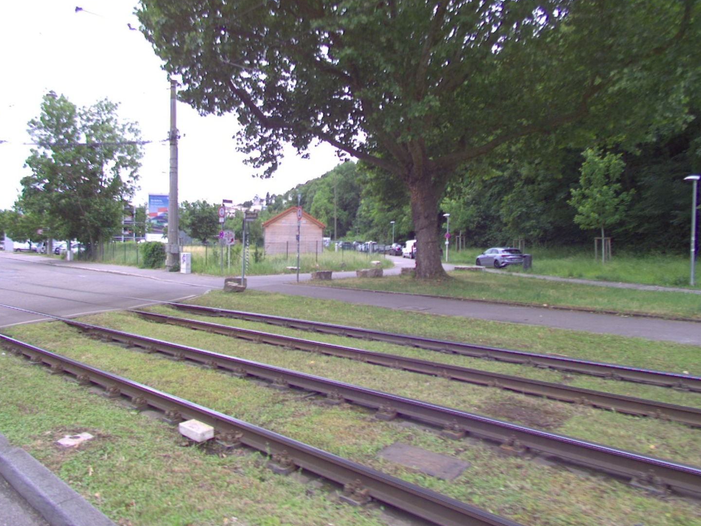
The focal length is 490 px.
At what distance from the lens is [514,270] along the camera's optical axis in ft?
82.7

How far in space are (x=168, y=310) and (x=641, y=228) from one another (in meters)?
32.1

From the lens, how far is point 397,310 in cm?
1145

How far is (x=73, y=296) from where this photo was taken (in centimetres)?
1217

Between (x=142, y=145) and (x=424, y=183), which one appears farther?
(x=142, y=145)

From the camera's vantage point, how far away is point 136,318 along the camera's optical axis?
9388 millimetres

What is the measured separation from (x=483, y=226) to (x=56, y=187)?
38034 millimetres

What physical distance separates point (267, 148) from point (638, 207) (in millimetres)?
27359

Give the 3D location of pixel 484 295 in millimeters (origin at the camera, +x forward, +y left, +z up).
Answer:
(14237, -3773, -902)

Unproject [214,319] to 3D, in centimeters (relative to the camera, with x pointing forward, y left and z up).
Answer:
(970, 277, -112)

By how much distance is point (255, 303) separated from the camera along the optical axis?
12428 millimetres

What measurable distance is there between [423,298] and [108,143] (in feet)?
114

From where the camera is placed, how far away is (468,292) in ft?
48.4

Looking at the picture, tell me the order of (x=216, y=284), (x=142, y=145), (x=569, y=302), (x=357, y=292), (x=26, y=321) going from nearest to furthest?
(x=26, y=321)
(x=569, y=302)
(x=357, y=292)
(x=216, y=284)
(x=142, y=145)

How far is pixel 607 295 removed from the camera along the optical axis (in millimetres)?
13326

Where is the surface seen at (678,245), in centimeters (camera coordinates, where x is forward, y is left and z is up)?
(3182, -2011, 108)

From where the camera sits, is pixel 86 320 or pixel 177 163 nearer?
pixel 86 320

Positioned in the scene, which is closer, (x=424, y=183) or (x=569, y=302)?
(x=569, y=302)

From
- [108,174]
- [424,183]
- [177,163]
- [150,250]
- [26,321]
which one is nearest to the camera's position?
[26,321]

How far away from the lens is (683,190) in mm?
31593

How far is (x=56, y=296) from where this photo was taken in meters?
11.9

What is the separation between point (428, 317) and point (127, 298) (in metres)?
7.58

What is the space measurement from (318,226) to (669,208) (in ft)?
87.9
